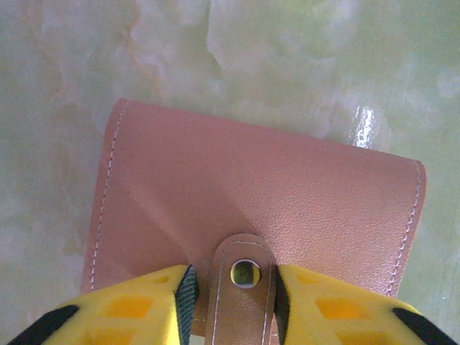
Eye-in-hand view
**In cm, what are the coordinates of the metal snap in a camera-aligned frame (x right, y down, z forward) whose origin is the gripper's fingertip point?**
(0.4, 0.1, -0.9)

